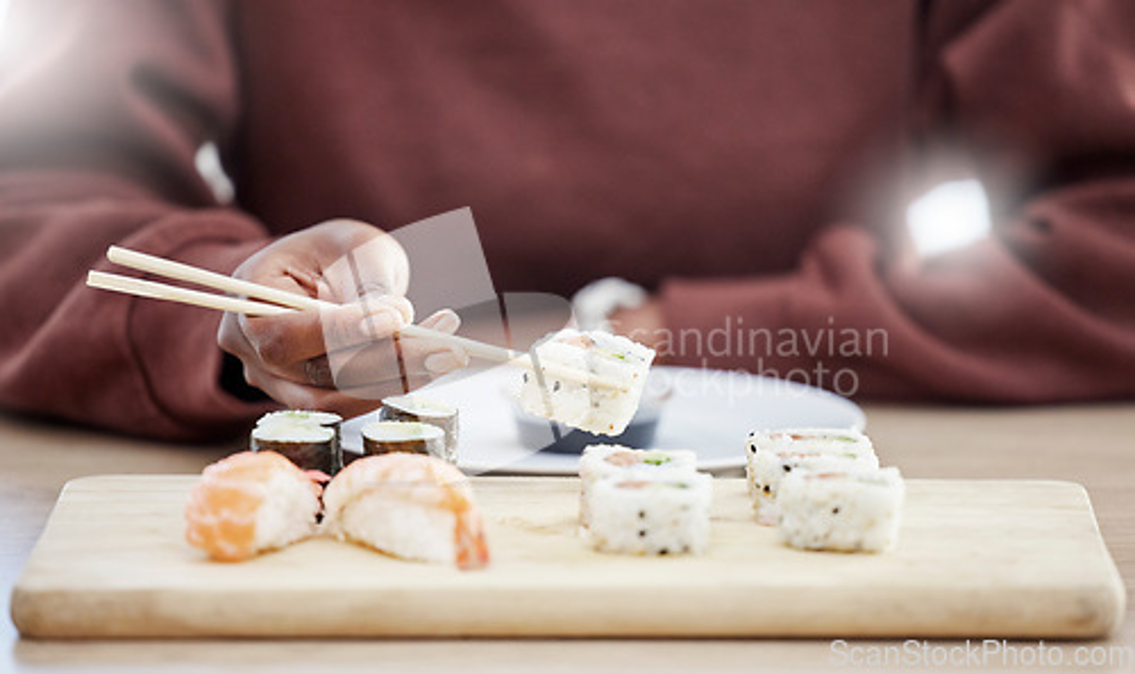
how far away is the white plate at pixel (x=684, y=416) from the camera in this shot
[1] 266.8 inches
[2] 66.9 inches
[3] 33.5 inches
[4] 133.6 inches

[3]

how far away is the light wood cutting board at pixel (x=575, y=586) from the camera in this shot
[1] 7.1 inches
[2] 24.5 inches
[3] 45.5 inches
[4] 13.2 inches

[2]

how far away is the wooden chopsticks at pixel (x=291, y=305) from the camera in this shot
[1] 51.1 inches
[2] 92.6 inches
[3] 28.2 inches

[3]

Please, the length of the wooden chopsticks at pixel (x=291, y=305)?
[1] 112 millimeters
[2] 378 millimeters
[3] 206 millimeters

[3]

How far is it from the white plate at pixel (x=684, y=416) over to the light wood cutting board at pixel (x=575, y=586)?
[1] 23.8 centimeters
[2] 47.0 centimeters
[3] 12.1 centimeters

[1]

